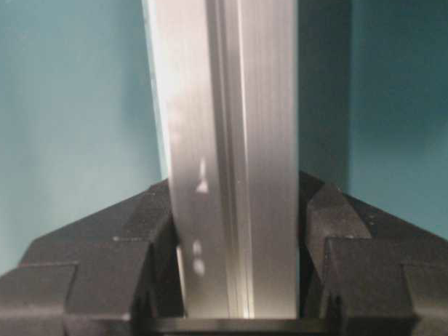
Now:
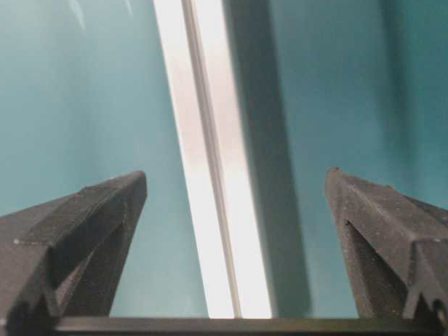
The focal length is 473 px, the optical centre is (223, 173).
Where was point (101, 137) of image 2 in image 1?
[22, 13]
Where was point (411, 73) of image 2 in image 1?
out of view
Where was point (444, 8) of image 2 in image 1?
out of view
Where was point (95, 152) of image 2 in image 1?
[13, 36]
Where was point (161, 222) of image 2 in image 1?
[117, 152]
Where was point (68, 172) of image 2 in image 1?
out of view
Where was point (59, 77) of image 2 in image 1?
out of view
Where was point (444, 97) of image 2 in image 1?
out of view
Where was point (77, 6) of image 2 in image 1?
out of view
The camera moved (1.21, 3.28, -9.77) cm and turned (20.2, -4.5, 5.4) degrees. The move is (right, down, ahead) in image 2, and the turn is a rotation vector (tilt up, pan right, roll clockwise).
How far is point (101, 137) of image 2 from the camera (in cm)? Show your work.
Same point in image 1: (22, 13)
Lens distortion: small
Corrected for the turn = (22, 13) rotated by (-20.2, 4.5, -5.4) degrees = (67, 204)
Parallax in y = 204 − 137 = 67 px
Pixels from centre = 204 − 173 = 31 px
Depth = (focal length × move down − pixels from centre × move ahead) ÷ parallax = (473 × 3.28 − 31 × (-9.77)) ÷ 67 = (1551.44 − (-302.87)) ÷ 67 = 1854.31 ÷ 67 = 27.7 cm
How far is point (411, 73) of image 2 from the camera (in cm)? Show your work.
Same point in image 1: out of view, so can't triangulate
Depth by eye ≈ 25.5 cm
